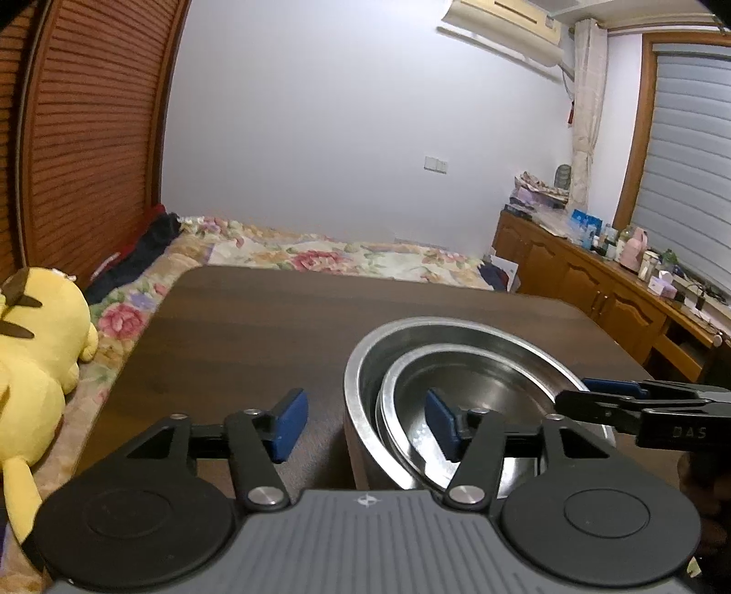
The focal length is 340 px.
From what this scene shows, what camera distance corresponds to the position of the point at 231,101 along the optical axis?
1.665m

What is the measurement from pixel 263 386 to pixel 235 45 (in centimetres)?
224.6

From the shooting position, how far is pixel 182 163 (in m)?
1.793

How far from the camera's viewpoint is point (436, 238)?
2.384 metres

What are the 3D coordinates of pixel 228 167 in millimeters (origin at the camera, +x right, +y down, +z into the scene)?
(-896, -952, 1877)

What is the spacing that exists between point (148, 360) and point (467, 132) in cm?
236.7

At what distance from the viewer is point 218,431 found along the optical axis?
0.089m

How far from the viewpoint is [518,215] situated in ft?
7.061

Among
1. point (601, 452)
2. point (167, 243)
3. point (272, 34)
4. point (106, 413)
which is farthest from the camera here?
point (272, 34)

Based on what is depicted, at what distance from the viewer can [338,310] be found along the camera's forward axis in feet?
1.302

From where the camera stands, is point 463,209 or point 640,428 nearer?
point 640,428

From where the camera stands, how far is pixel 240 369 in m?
0.274

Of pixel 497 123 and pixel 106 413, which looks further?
pixel 497 123

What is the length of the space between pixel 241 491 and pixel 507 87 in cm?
267.2

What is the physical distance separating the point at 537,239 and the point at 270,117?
1.838m

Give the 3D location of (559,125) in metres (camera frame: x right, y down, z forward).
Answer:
(1.477, -1.497, 2.034)

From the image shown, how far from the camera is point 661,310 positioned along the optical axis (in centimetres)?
104.2

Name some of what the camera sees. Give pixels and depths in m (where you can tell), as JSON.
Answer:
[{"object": "yellow plush toy", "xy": [31, 365]}, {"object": "big steel bowl", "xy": [365, 365], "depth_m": 0.193}, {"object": "smaller bowl", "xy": [479, 379], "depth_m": 0.238}, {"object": "dark desk", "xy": [256, 328], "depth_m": 0.331}]
